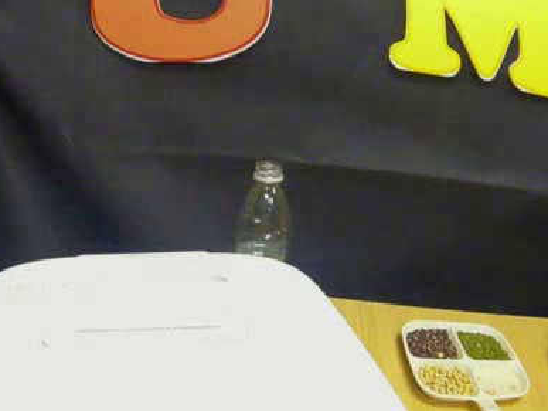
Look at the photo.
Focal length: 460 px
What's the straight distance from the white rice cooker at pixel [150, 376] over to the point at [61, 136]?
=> 0.593 m
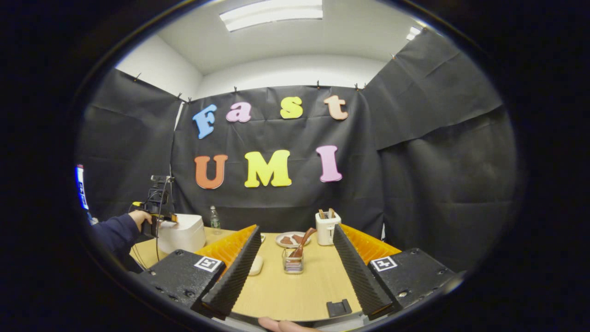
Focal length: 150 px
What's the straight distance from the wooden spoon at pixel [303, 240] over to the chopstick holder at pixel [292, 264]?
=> 0.119 m
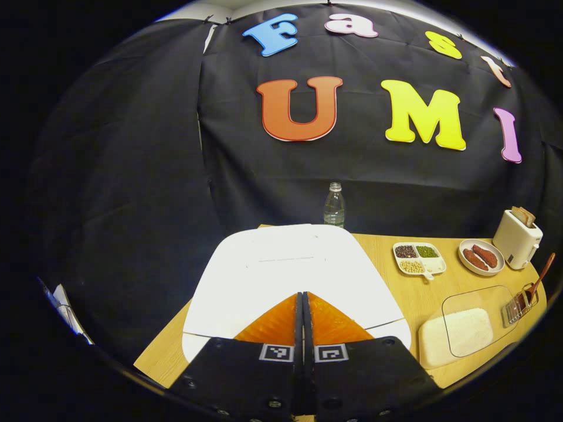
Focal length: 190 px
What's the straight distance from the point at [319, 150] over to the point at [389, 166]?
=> 0.270 m
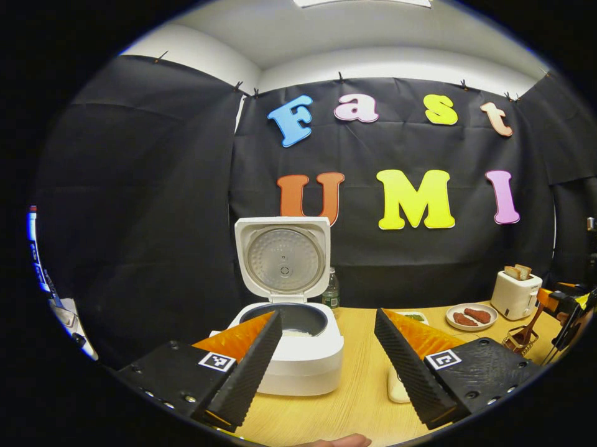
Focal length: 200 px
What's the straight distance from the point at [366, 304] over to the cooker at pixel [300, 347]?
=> 0.667 m
